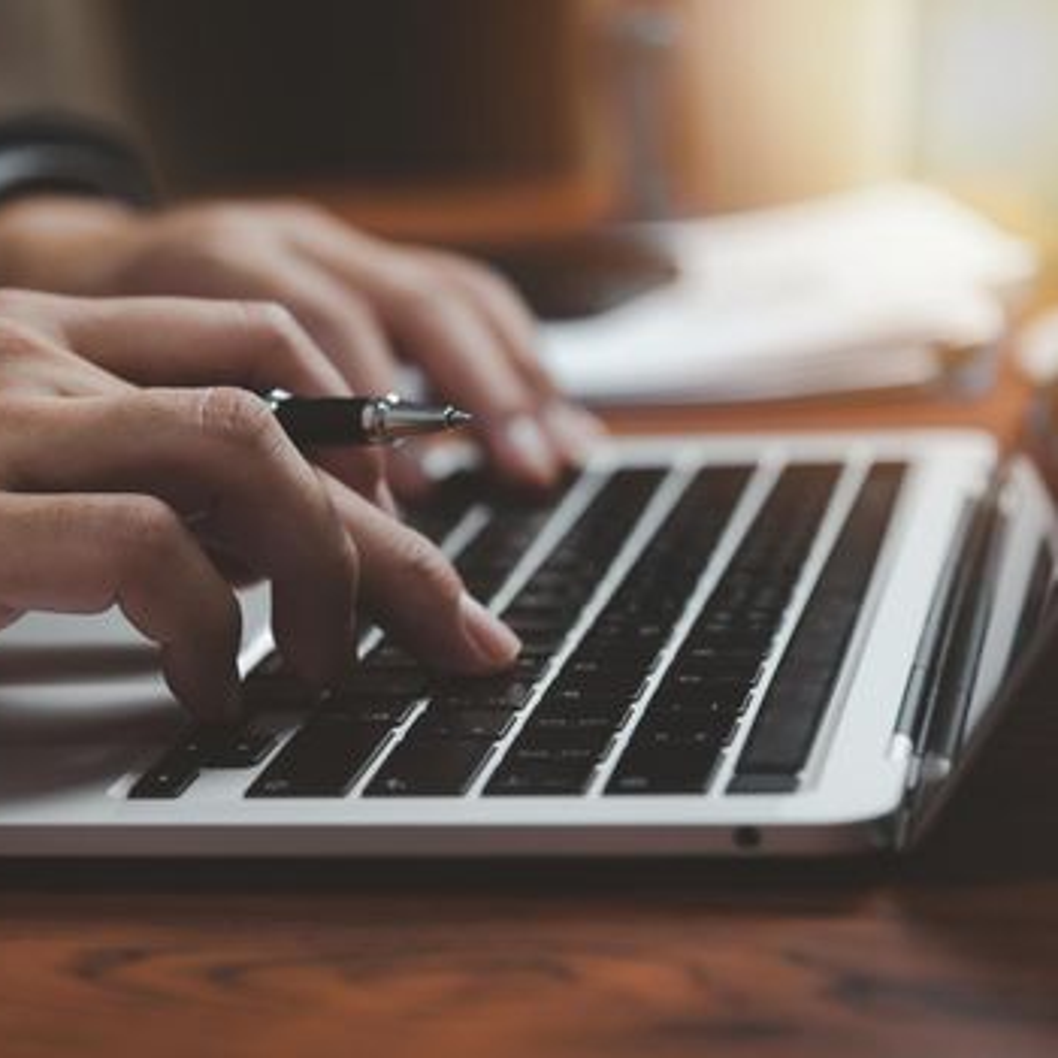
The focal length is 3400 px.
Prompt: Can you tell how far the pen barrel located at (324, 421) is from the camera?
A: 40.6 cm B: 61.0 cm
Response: B

